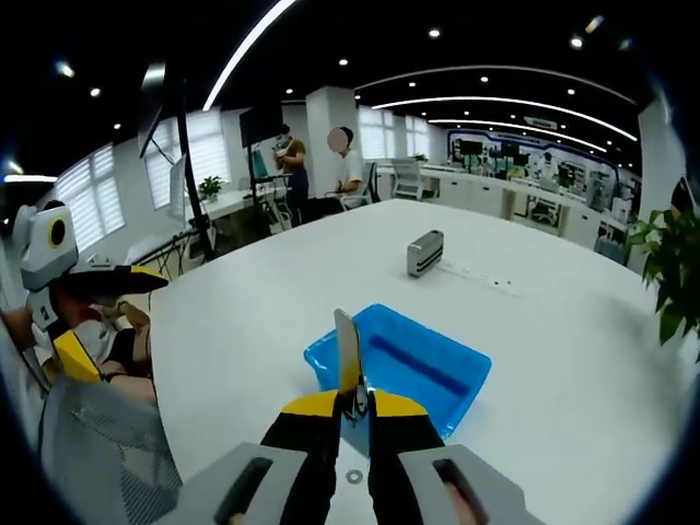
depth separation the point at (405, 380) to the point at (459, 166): 4.0 metres
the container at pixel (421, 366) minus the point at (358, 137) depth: -3.2 metres
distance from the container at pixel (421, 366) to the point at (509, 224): 0.8 metres
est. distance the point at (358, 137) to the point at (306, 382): 4.1 metres
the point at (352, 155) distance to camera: 1.8 metres
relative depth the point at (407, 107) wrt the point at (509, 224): 3.7 metres
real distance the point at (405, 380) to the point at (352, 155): 2.0 metres
